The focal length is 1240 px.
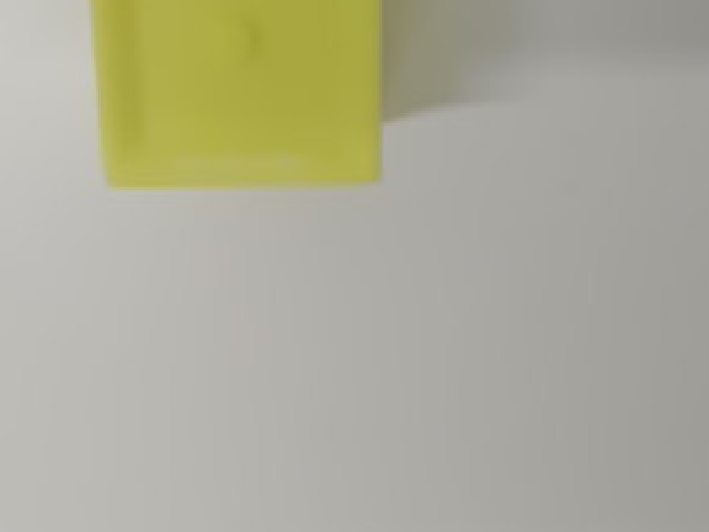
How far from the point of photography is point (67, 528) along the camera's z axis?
320 mm

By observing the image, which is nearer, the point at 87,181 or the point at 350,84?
the point at 350,84

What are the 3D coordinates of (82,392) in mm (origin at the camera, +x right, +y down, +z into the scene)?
(-67, 31, 308)

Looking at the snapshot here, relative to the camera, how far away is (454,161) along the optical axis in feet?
0.95

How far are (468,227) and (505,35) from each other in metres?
0.05

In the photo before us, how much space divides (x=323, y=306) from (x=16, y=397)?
0.08 m

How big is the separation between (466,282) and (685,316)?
5.4 cm

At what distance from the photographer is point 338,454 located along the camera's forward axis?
314mm

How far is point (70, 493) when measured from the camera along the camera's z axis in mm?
317

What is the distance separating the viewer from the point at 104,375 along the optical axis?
12.05 inches

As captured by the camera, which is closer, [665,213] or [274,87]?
[274,87]

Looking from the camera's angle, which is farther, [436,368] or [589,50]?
[436,368]

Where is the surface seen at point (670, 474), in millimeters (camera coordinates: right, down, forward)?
(80, 53, 318)

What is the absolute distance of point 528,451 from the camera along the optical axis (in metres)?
0.32

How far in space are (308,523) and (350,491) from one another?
0.046 ft

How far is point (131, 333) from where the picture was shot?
0.30 m

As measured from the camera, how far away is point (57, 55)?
0.917 ft

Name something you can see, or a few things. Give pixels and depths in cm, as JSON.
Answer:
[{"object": "yellow cube", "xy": [240, 35], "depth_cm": 22.9}]
